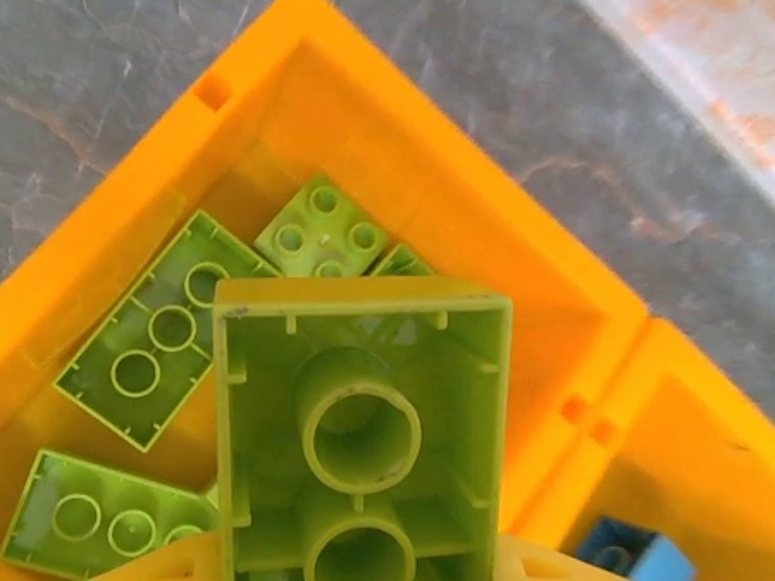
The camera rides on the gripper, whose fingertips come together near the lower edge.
**Question:** For the fingers to point straight at the lime green studded plastic brick at pixel [360, 473], how much horizontal and vertical travel is needed (cm)?
**Answer:** right by 0.1, up by 2.3

**Question:** Need depth of the lime green studded plastic brick at pixel [360, 473] from the camera. Give it in cm. Just the number.
**Answer:** 7.8

